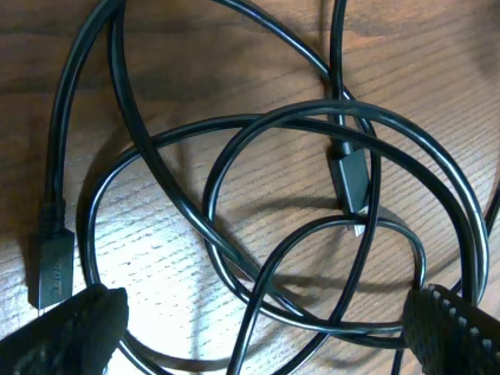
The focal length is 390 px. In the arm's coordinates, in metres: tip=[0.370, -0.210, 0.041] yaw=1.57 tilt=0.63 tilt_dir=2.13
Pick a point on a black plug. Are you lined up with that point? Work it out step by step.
Black plug: pixel (51, 246)
Where the gripper would land if lowered vertically: (192, 248)
Error right in the image ≈ -0.044 m
Error up in the image ≈ 0.010 m
Image right, in the arm's axes = (cos(yaw), sin(yaw)) = (cos(1.57), sin(1.57)) = (0.001, 1.000)
Image up, in the arm's axes = (-sin(yaw), cos(yaw)) = (-1.000, 0.001)
Move = error right × image right + error up × image up = -0.044 × (0.001, 1.000) + 0.010 × (-1.000, 0.001) = (-0.010, -0.044) m
Target = tip + move = (0.370, -0.210) + (-0.010, -0.044) = (0.360, -0.254) m
Distance to move = √((-0.010)² + (-0.044)²) = 0.045 m
Lined up (within 0.02 m)? 0.045 ≥ 0.02, so no
